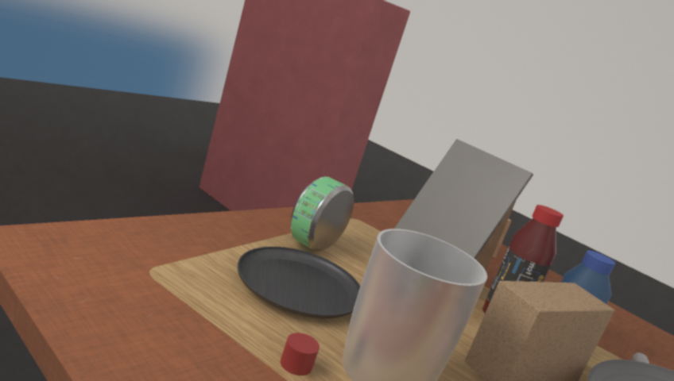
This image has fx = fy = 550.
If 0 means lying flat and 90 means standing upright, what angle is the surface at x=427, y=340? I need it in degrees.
88
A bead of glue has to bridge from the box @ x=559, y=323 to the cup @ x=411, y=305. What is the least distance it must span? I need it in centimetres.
5.2
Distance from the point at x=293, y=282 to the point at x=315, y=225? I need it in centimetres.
8.0
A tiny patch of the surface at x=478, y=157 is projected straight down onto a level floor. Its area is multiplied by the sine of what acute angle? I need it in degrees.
24
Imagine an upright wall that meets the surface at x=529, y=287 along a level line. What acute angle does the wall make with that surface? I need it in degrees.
90
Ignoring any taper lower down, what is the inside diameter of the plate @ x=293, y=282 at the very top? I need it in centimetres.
12.7
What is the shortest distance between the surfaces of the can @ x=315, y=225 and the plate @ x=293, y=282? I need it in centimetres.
1.4
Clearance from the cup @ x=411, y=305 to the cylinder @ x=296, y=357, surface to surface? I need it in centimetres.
2.5
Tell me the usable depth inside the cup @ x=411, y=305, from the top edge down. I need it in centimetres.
11.0
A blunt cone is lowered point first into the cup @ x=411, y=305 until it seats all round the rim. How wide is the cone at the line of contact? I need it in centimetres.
8.5
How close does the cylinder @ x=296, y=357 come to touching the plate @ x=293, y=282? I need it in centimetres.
4.8
